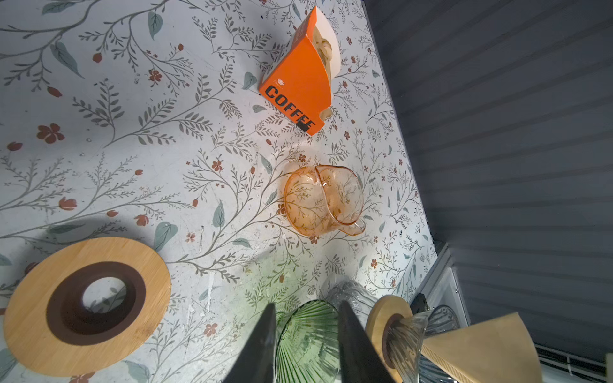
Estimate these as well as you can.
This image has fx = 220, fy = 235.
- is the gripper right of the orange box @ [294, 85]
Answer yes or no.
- Yes.
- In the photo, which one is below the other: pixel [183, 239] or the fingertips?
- The fingertips.
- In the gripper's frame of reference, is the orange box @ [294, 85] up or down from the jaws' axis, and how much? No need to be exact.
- Up: 3 in.
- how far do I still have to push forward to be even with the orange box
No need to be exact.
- About 10 in.
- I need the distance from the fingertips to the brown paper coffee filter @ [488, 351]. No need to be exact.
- About 9 in.
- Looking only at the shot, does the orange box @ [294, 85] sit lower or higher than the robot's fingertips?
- Higher.
